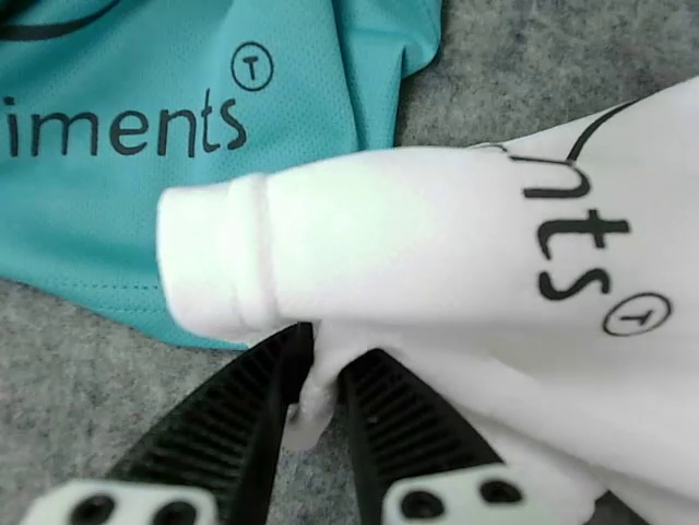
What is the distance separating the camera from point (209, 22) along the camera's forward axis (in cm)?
13.5

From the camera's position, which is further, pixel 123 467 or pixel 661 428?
pixel 661 428

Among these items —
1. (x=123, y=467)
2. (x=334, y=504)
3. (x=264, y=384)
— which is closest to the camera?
(x=123, y=467)

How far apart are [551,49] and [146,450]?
0.469ft

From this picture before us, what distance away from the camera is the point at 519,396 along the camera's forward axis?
0.383 feet

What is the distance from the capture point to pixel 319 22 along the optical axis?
128mm

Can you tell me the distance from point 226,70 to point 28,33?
0.052m

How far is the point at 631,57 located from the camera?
0.461 ft

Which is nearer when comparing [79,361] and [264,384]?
[264,384]

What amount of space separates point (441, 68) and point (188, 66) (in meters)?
0.071

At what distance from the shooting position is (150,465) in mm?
83

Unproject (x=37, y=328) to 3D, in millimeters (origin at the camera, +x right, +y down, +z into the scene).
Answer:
(-86, 21, 143)

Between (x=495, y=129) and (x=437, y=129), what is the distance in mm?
16

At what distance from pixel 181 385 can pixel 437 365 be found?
0.231ft

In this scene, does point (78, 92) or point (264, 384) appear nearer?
point (264, 384)

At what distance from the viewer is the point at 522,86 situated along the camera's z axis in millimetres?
141

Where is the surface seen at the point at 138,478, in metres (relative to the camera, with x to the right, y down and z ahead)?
(-0.031, 0.035, 0.079)

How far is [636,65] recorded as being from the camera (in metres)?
0.140

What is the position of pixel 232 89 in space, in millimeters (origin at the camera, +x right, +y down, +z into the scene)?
(-28, -44, 133)

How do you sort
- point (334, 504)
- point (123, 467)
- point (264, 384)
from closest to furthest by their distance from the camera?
point (123, 467) < point (264, 384) < point (334, 504)

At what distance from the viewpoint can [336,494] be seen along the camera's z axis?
0.130 metres

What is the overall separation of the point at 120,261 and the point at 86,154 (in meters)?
0.033

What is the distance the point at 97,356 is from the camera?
0.463ft
